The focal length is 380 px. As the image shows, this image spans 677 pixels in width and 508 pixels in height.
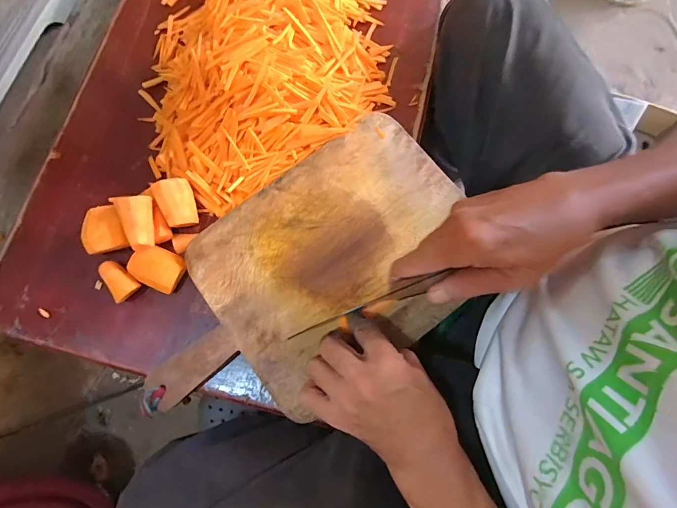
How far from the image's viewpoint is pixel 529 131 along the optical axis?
43.8 centimetres

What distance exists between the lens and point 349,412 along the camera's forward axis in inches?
12.10

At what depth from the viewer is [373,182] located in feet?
1.411

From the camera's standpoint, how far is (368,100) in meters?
0.478

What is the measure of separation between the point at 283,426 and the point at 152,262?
0.736ft

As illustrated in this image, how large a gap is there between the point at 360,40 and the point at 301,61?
0.436 ft

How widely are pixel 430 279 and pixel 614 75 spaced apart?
1.081m

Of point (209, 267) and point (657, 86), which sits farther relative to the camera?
point (657, 86)

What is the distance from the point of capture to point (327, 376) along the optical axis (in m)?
0.325

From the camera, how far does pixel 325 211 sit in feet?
1.387

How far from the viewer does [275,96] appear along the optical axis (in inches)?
15.95

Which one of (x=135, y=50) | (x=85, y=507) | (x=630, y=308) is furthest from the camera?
(x=85, y=507)

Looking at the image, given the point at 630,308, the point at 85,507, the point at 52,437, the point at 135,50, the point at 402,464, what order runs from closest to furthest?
the point at 630,308, the point at 402,464, the point at 135,50, the point at 85,507, the point at 52,437

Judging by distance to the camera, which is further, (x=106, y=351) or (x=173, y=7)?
(x=173, y=7)

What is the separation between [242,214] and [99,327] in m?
0.208

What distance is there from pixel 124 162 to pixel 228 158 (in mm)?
180

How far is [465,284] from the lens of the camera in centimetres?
30.3

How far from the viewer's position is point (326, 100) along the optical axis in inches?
16.83

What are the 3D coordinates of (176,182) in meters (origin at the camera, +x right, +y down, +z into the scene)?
(-0.180, -0.079, 0.410)

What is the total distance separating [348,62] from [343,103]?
59 millimetres

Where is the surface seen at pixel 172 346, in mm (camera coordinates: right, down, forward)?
(-184, 102, 414)

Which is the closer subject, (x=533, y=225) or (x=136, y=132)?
(x=533, y=225)

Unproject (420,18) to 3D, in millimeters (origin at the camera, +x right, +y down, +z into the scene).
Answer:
(114, -332, 525)
